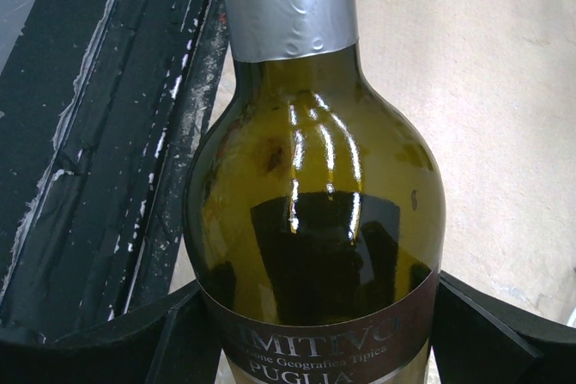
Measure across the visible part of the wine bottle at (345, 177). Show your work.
Real size ≈ 6.6 cm
Opposite edges: (188, 177), (440, 177)
Apparent size = 440 - 188 = 252 px
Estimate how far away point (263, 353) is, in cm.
8.9
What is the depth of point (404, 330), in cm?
9.2
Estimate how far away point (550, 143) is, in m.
0.31
